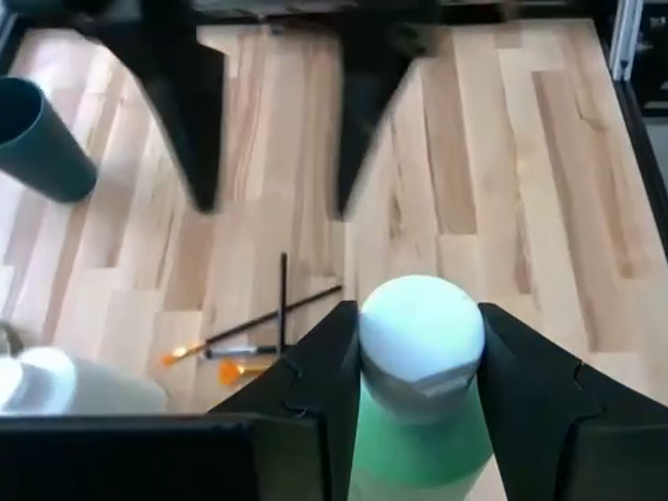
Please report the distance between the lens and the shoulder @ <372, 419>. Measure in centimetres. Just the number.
10.6
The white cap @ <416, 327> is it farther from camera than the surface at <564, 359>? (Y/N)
Y
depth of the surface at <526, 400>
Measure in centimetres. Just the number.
7.2
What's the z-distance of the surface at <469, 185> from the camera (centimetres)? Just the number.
46.3
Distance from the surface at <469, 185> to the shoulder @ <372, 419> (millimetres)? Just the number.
396
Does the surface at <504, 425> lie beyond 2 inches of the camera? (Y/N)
Y
